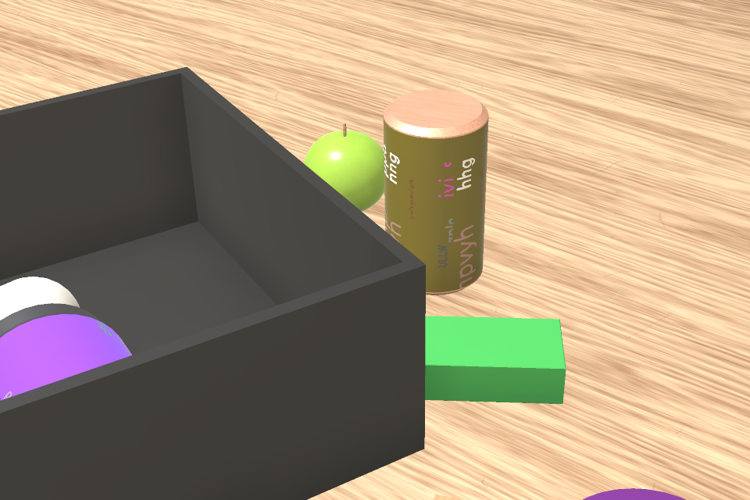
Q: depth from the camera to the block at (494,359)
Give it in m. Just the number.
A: 0.633
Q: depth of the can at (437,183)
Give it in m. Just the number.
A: 0.688
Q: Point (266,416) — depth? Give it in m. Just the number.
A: 0.537
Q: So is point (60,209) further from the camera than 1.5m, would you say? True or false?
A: False.
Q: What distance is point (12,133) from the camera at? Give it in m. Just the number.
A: 0.714
